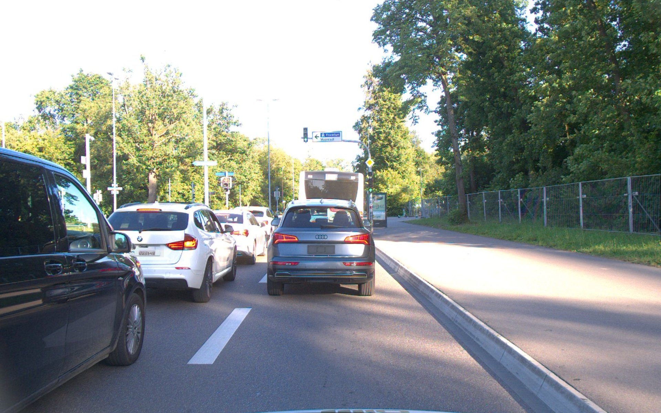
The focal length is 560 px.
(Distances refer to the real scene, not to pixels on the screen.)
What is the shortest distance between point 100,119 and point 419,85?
168 feet

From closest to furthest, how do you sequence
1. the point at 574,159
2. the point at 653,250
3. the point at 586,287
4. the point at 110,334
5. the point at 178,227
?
the point at 110,334 → the point at 178,227 → the point at 586,287 → the point at 653,250 → the point at 574,159

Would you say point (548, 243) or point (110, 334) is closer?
point (110, 334)

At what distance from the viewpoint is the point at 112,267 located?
466 cm

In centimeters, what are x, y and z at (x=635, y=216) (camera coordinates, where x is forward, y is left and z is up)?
(1982, -1067, -47)

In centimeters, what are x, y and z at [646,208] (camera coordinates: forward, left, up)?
(1849, -1032, -16)

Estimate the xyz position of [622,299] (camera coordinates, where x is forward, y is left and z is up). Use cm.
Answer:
(778, -401, -128)

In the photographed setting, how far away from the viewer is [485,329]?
656 cm

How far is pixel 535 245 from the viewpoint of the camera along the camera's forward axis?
17.2 metres

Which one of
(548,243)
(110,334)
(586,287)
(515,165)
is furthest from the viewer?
(515,165)

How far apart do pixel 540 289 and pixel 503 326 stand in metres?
2.75

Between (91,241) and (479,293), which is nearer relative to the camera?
(91,241)

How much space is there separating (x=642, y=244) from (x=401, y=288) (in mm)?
7944

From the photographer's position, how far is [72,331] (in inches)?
156

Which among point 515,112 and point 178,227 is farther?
point 515,112

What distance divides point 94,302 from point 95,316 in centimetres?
12

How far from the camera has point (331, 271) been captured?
8692 millimetres

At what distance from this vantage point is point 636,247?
1381 centimetres

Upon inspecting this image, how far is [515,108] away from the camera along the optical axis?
111ft

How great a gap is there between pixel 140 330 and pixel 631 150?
843 inches

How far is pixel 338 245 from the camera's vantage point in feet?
29.1

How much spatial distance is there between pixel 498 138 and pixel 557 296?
30.1 meters

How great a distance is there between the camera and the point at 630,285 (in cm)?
894
